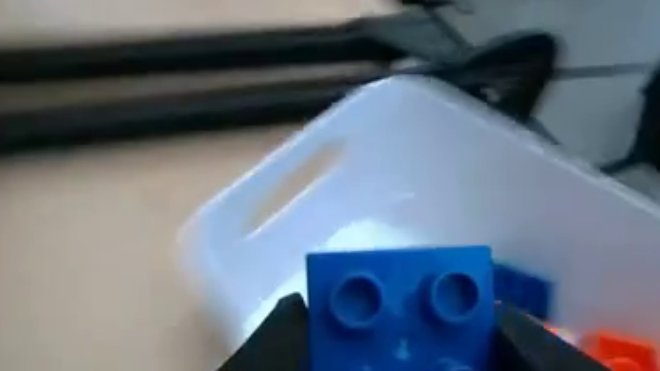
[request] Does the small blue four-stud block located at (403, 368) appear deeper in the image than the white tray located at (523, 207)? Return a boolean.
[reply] False
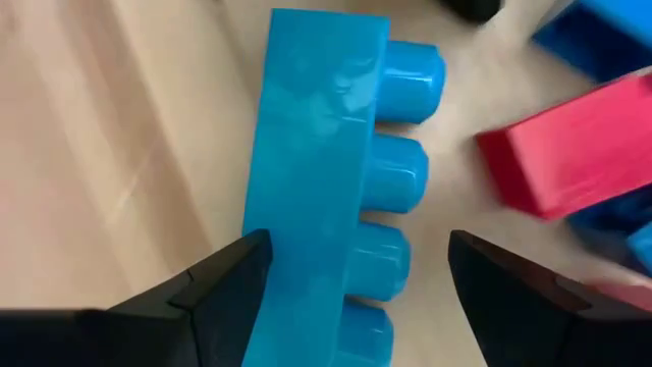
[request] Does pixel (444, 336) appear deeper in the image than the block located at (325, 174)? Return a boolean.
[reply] True
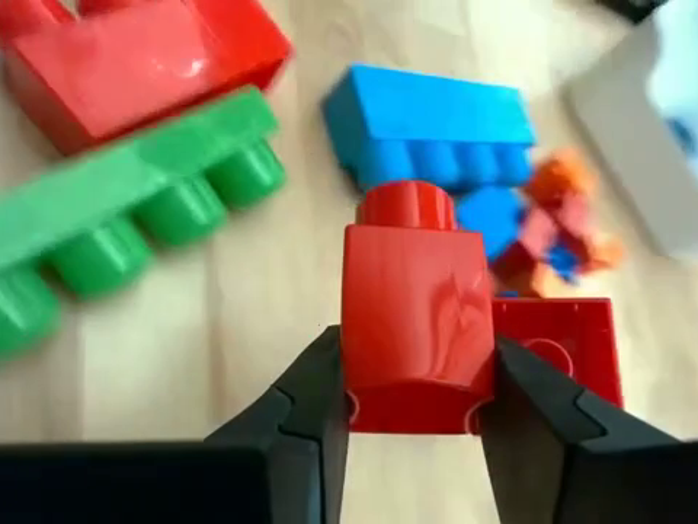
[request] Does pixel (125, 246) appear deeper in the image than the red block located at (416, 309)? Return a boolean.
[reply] True
